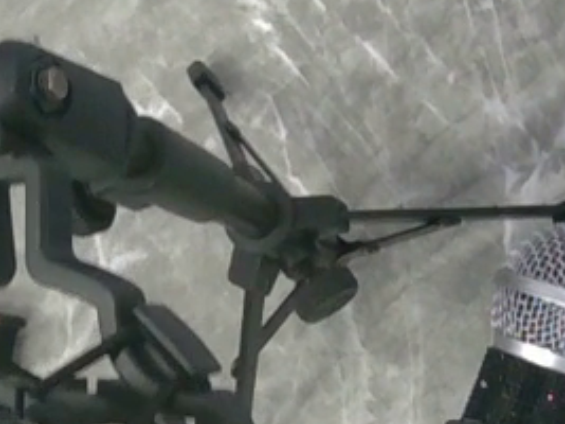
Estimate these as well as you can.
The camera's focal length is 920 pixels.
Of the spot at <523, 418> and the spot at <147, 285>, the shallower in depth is the spot at <523, 418>.
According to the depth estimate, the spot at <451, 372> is 34.2cm from the camera.
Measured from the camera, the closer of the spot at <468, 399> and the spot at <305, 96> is the spot at <468, 399>.
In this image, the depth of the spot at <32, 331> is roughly 41.1cm.
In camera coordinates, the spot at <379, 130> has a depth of 37.2cm.
